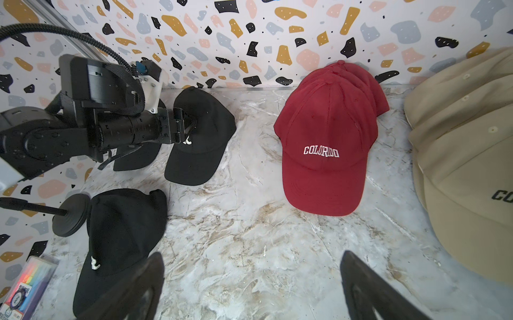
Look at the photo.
The estimated length of the red cap @ [325, 126] is 12.3in.
The span of the red cap @ [325, 126] from edge to edge is 7.6in.
From the viewpoint of this photo, the red cap @ [325, 126] is 12.9in away.
Out of the black cap @ [196, 156] and the tan cap @ [446, 88], closest to the camera is the tan cap.
